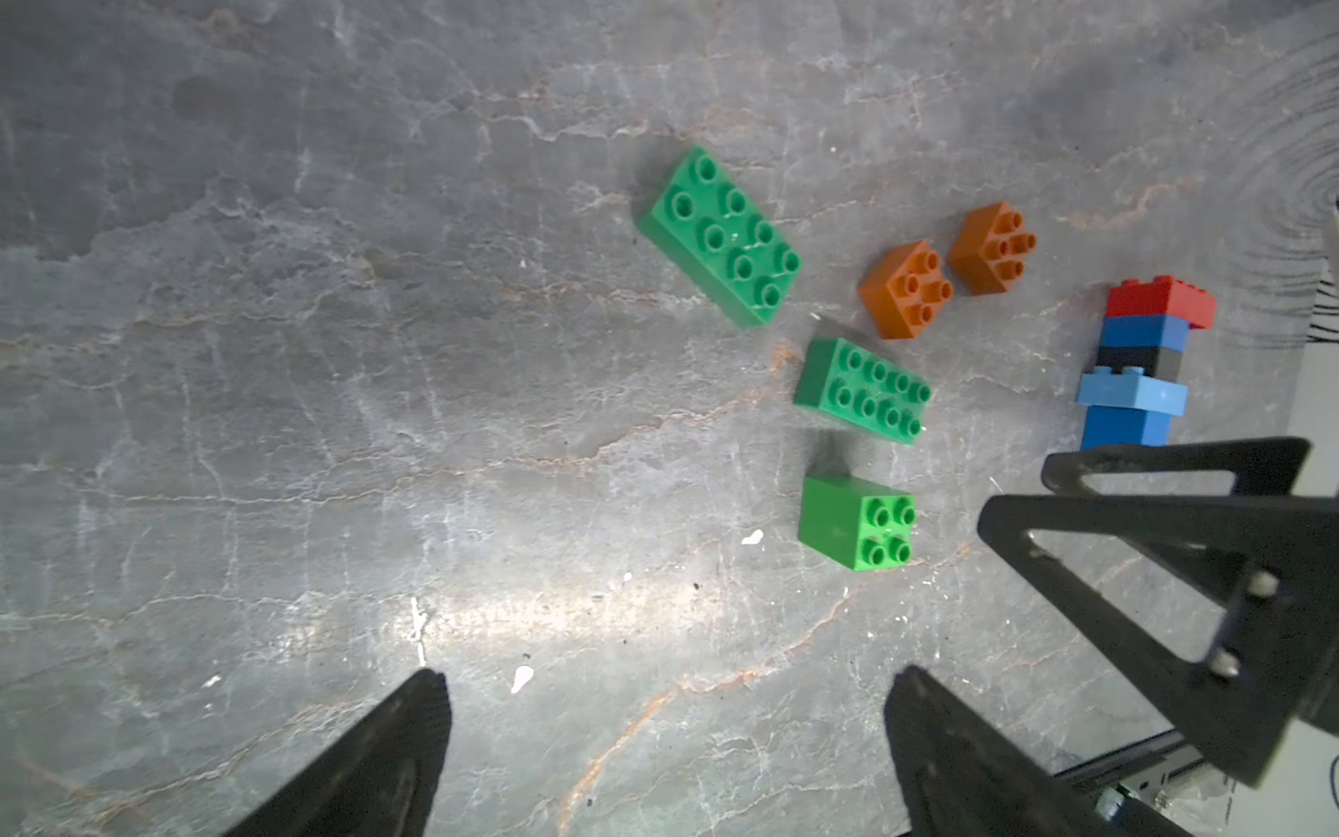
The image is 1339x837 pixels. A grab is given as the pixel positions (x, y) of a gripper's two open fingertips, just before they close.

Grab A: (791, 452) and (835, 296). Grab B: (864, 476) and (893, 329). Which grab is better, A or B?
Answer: A

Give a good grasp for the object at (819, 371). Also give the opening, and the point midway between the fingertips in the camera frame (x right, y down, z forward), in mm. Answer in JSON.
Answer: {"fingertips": [[840, 448], [872, 338]], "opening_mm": 54, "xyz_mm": [96, -14, 234]}

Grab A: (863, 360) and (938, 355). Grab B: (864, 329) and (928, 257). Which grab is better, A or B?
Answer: B

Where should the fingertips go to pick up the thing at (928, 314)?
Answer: [[872, 227], [928, 338]]

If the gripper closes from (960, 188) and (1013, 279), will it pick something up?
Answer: Yes

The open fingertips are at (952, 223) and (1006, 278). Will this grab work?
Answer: Yes

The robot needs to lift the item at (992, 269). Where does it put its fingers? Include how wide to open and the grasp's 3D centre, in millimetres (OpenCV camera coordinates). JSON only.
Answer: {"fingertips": [[951, 319], [1006, 179]], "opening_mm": 81, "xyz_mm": [173, -90, 257]}

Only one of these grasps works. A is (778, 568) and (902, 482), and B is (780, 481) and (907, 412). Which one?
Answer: A

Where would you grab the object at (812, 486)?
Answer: [[792, 562], [887, 470]]

